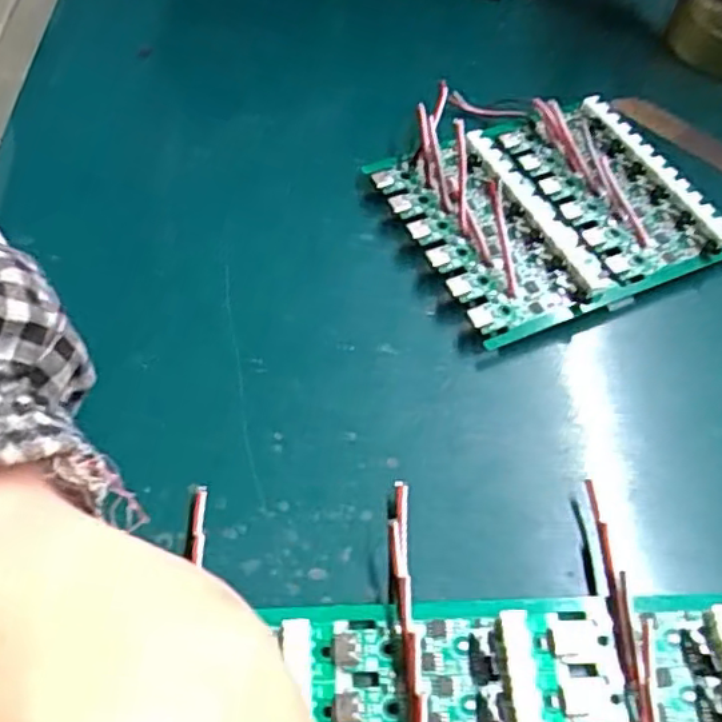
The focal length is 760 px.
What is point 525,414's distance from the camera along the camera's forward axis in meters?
0.270

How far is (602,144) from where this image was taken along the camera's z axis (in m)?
0.332

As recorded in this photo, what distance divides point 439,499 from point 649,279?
0.407 ft

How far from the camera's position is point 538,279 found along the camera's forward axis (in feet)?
0.956

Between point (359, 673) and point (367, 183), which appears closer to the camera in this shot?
point (359, 673)

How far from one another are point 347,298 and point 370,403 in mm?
48

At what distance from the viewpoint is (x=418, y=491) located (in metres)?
0.249

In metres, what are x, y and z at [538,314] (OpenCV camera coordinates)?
(0.066, -0.017, 0.285)

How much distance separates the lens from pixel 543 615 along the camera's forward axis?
0.735 feet

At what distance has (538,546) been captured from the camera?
0.794 feet

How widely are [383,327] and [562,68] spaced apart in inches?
8.60

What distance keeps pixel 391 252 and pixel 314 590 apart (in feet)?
0.465

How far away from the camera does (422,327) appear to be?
292 millimetres

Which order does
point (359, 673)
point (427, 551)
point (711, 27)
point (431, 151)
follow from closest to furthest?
1. point (359, 673)
2. point (427, 551)
3. point (431, 151)
4. point (711, 27)

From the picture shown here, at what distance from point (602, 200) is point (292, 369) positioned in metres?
0.148

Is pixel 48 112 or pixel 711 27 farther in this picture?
pixel 48 112

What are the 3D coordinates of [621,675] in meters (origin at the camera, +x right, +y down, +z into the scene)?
(0.074, 0.090, 0.216)

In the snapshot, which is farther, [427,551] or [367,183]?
[367,183]

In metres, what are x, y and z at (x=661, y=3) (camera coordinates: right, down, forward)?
(0.147, -0.175, 0.376)

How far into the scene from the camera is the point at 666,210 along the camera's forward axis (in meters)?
0.312

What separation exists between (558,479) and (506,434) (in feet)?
0.076

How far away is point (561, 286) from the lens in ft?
0.948

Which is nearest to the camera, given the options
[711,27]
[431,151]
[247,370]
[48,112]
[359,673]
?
[359,673]
